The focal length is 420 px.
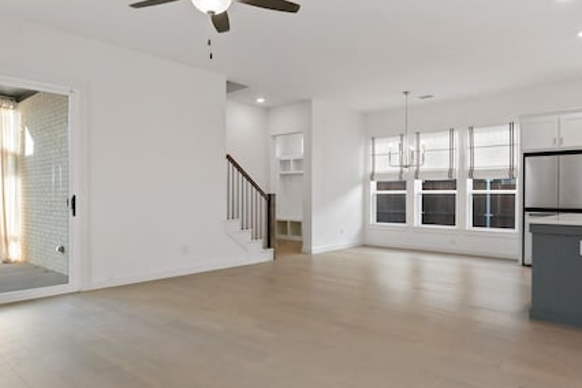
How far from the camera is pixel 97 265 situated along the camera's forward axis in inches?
206

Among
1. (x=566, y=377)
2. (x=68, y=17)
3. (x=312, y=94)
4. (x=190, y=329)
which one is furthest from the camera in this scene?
(x=312, y=94)

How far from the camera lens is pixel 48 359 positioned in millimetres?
3024

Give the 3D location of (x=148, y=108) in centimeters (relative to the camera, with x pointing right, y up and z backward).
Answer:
(-196, 117, -573)

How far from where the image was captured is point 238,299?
15.5 ft

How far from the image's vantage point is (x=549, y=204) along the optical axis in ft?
22.3

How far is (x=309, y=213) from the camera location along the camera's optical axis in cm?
838

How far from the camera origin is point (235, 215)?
7.36m

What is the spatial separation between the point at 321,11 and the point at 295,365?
11.1 feet

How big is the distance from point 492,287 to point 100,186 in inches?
203

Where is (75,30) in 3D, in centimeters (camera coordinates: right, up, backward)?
(-251, 190, -487)

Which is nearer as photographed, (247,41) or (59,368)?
(59,368)

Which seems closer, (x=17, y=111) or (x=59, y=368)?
(x=59, y=368)

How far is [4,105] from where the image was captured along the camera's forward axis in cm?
474

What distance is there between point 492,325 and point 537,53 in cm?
383

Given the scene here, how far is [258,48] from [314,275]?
328 centimetres

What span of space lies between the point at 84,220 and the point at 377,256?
204 inches

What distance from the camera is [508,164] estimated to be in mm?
7724

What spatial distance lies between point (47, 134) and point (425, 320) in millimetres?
4824

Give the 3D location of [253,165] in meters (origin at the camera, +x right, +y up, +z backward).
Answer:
(-0.86, 0.64, -9.51)

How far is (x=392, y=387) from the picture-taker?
2611 mm

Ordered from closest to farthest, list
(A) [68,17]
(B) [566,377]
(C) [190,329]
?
(B) [566,377], (C) [190,329], (A) [68,17]

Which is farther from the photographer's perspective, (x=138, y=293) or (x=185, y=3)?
(x=138, y=293)
